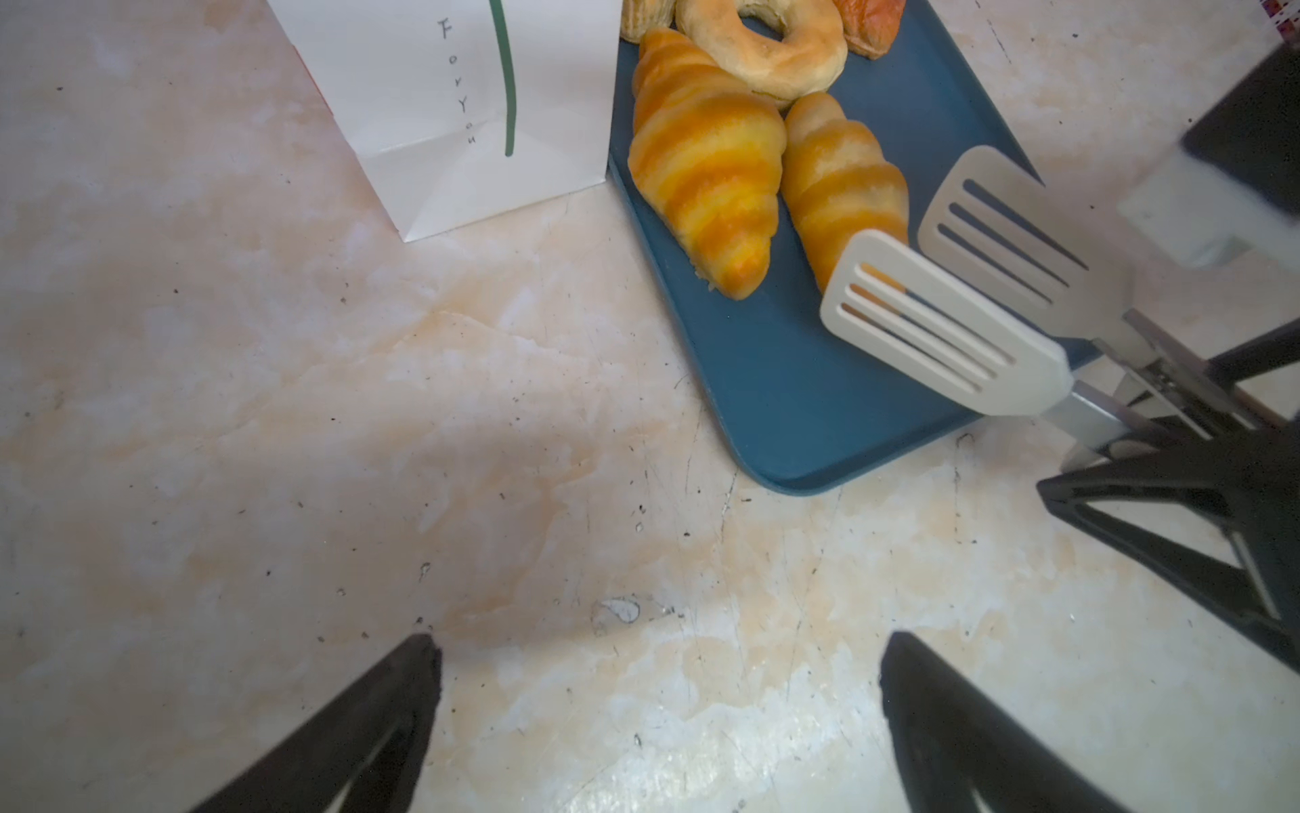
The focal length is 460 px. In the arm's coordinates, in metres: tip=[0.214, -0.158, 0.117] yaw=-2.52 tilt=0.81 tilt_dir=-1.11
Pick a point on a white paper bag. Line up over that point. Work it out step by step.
White paper bag: pixel (467, 91)
Going straight down, the gripper lands at: (611, 616)
Offset right in the image ~ -0.067 m
Offset up in the image ~ 0.178 m
Image right, in the arm's axes = (cos(yaw), sin(yaw)) = (cos(-2.52), sin(-2.52)) = (-0.813, -0.582)
Image up, in the arm's axes = (-sin(yaw), cos(yaw)) = (0.582, -0.813)
Move = offset right * image right + offset up * image up = -0.067 * (-0.813, -0.582) + 0.178 * (0.582, -0.813) = (0.158, -0.106) m
New position = tip + move = (0.214, -0.158) + (0.158, -0.106) = (0.372, -0.264) m
Length of the move = sqrt(0.158**2 + (-0.106)**2) = 0.190 m
Lined up already (within 0.02 m)? 0.190 >= 0.02, so no
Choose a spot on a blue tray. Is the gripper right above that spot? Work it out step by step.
Blue tray: pixel (819, 413)
Going straight down, the gripper lands at: (611, 616)
Offset right in the image ~ 0.104 m
Offset up in the image ~ 0.089 m
Image right, in the arm's axes = (cos(yaw), sin(yaw)) = (cos(-2.52), sin(-2.52)) = (-0.813, -0.582)
Image up, in the arm's axes = (-sin(yaw), cos(yaw)) = (0.582, -0.813)
Move = offset right * image right + offset up * image up = 0.104 * (-0.813, -0.582) + 0.089 * (0.582, -0.813) = (-0.033, -0.133) m
New position = tip + move = (0.214, -0.158) + (-0.033, -0.133) = (0.181, -0.291) m
Length of the move = sqrt((-0.033)**2 + (-0.133)**2) = 0.137 m
Lined up (within 0.02 m)? 0.137 >= 0.02, so no
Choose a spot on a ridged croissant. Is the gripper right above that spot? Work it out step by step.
Ridged croissant: pixel (706, 131)
Going straight down, the gripper lands at: (611, 616)
Offset right in the image ~ 0.033 m
Offset up in the image ~ 0.198 m
Image right, in the arm's axes = (cos(yaw), sin(yaw)) = (cos(-2.52), sin(-2.52)) = (-0.813, -0.582)
Image up, in the arm's axes = (-sin(yaw), cos(yaw)) = (0.582, -0.813)
Move = offset right * image right + offset up * image up = 0.033 * (-0.813, -0.582) + 0.198 * (0.582, -0.813) = (0.088, -0.180) m
New position = tip + move = (0.214, -0.158) + (0.088, -0.180) = (0.302, -0.338) m
Length of the move = sqrt(0.088**2 + (-0.180)**2) = 0.200 m
Lined up (within 0.02 m)? 0.200 >= 0.02, so no
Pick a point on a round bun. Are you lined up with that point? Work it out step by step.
Round bun: pixel (787, 69)
Going straight down, the gripper lands at: (611, 616)
Offset right in the image ~ 0.086 m
Offset up in the image ~ 0.267 m
Image right, in the arm's axes = (cos(yaw), sin(yaw)) = (cos(-2.52), sin(-2.52)) = (-0.813, -0.582)
Image up, in the arm's axes = (-sin(yaw), cos(yaw)) = (0.582, -0.813)
Move = offset right * image right + offset up * image up = 0.086 * (-0.813, -0.582) + 0.267 * (0.582, -0.813) = (0.085, -0.267) m
New position = tip + move = (0.214, -0.158) + (0.085, -0.267) = (0.299, -0.425) m
Length of the move = sqrt(0.085**2 + (-0.267)**2) = 0.280 m
Lined up (within 0.02 m)? 0.280 >= 0.02, so no
